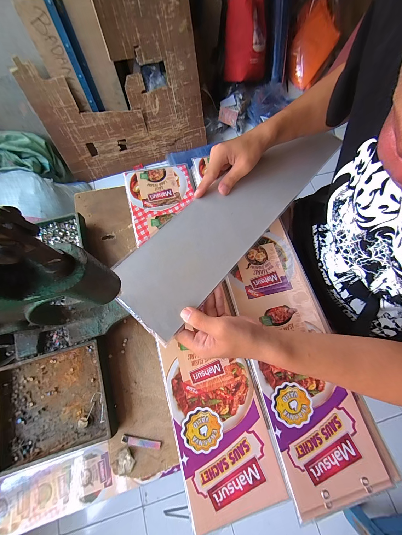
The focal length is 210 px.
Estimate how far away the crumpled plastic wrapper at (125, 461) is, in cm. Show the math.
Opposite edges: (126, 447), (126, 476)
Physical size ≈ 3.9 cm
Apparent size = 476 − 447 = 29 px
Distance from the camera = focal length × physical size / apparent size = 210 × 3.9 / 29 = 28.2 cm
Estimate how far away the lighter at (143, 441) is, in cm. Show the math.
Opposite edges: (121, 439), (161, 446)
Physical size ≈ 5.7 cm
Apparent size = √((161 − 121)² + (446 − 439)²) = 41 px
Distance from the camera = focal length × physical size / apparent size = 210 × 5.7 / 41 = 29.2 cm
